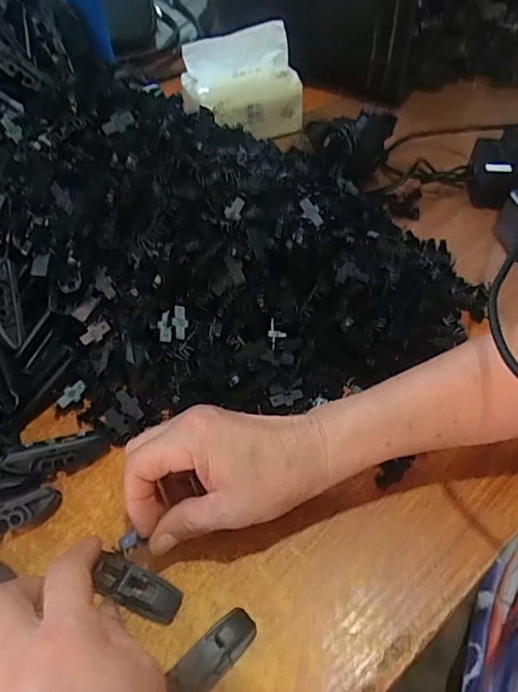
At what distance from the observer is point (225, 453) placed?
0.28 meters

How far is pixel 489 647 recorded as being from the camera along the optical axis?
357mm

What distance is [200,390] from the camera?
15.23 inches

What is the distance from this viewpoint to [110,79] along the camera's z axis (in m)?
0.48

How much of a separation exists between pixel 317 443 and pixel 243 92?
48.0 centimetres

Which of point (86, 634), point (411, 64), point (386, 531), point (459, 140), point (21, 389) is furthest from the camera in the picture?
point (411, 64)

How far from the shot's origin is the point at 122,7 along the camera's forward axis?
2.602ft

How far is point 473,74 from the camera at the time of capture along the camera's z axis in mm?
759

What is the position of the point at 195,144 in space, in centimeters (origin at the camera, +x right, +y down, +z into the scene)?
(-5.0, -15.9, 39.0)

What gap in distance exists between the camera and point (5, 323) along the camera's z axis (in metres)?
0.39

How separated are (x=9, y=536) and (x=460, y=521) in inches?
12.15

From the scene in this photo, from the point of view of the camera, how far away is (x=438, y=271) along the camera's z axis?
470mm

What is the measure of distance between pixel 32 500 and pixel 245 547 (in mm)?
146

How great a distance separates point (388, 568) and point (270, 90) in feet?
1.80

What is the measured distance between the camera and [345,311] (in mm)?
387

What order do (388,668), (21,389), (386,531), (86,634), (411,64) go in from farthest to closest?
1. (411,64)
2. (21,389)
3. (386,531)
4. (388,668)
5. (86,634)

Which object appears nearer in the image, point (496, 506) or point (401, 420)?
point (401, 420)

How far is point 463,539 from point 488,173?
0.40 meters

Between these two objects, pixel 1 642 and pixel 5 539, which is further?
pixel 5 539

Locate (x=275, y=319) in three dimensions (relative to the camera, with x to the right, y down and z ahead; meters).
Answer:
(0.012, -0.021, 0.377)

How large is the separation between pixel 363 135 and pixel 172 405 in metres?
0.36

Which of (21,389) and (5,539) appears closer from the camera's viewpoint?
(5,539)

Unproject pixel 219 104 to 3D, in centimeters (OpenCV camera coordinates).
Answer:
(-4.8, -29.1, 59.4)
